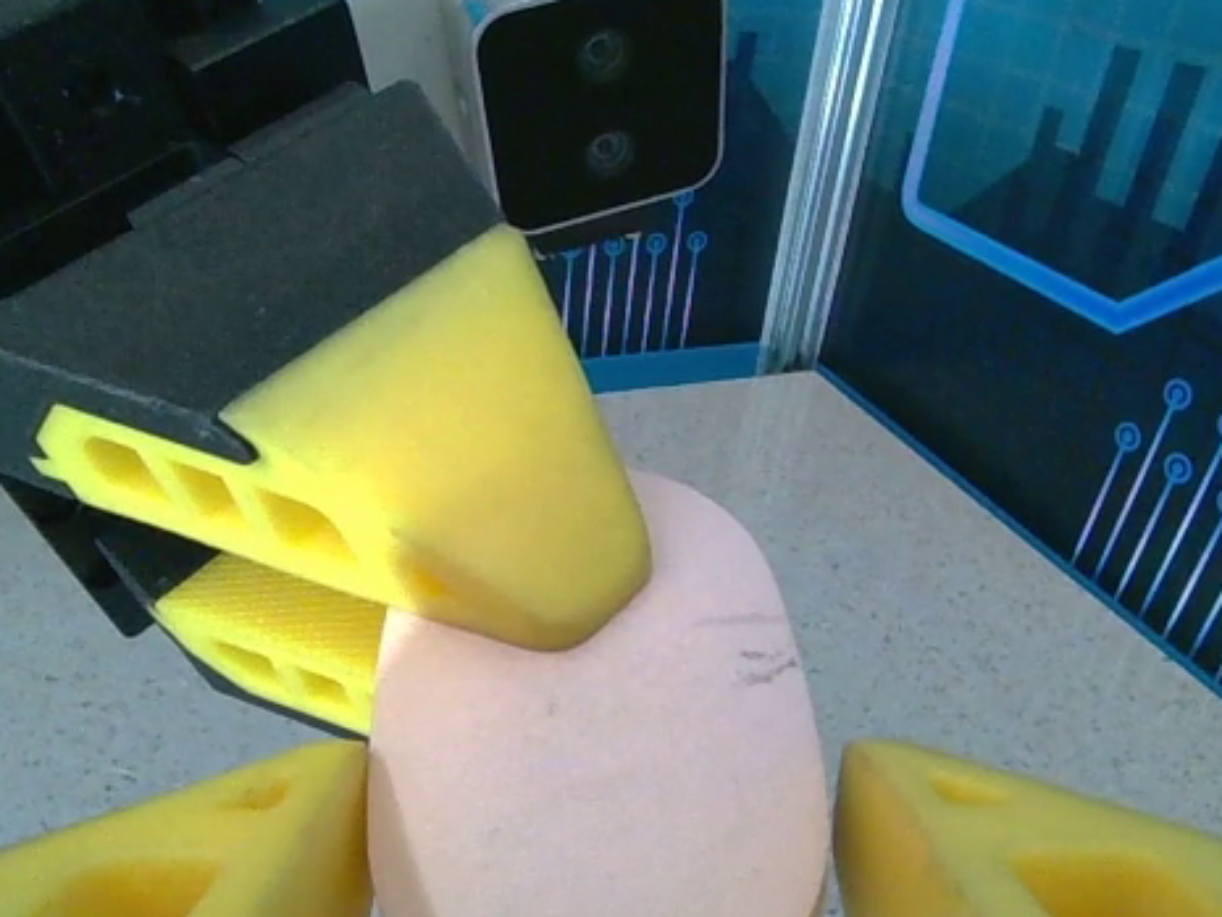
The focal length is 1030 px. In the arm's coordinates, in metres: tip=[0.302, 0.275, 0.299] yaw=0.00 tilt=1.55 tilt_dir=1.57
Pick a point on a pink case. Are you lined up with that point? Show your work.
Pink case: at (603, 823)
Spot straight below the gripper: (607, 794)
Error right in the image ~ -0.001 m
Error up in the image ~ -0.008 m
Image right, in the arm's axes = (cos(yaw), sin(yaw)) = (cos(0.00), sin(0.00)) = (1.000, 0.000)
Image up, in the arm's axes = (-sin(yaw), cos(yaw)) = (0.000, 1.000)
Move = error right * image right + error up * image up = -0.001 * (1.000, 0.000) + (-0.008) * (0.000, 1.000) = (-0.001, -0.008) m
New position = tip + move = (0.302, 0.275) + (-0.001, -0.008) = (0.301, 0.267) m
Distance to move = sqrt((-0.001)**2 + (-0.008)**2) = 0.008 m
Lined up (within 0.02 m)? 0.008 < 0.02, so yes
